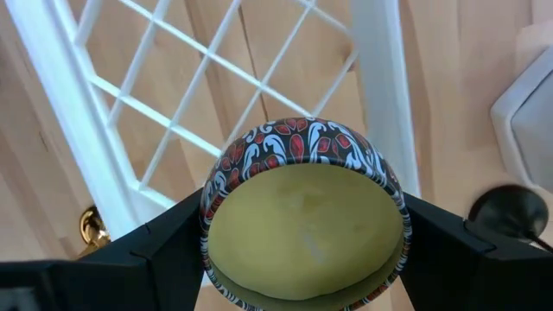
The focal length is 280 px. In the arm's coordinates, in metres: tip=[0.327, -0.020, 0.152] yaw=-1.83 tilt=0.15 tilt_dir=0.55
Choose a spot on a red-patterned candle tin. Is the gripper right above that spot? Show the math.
Red-patterned candle tin: pixel (304, 219)
Where the gripper would land: (302, 203)
Offset right in the image ≈ 0.000 m
Offset up in the image ≈ 0.002 m
Image right, in the arm's axes = (cos(yaw), sin(yaw)) = (cos(-1.83), sin(-1.83)) = (-0.256, -0.967)
Image up, in the arm's axes = (-sin(yaw), cos(yaw)) = (0.967, -0.256)
Move = offset right · image right + offset up · image up = 0.000 · (-0.256, -0.967) + 0.002 · (0.967, -0.256) = (0.002, -0.001) m
Goal = tip + move = (0.327, -0.020) + (0.002, -0.001) = (0.329, -0.021) m
Length of the move = √(0.002² + (-0.001)²) = 0.002 m
Lined up (within 0.02 m)? 0.002 < 0.02, so yes
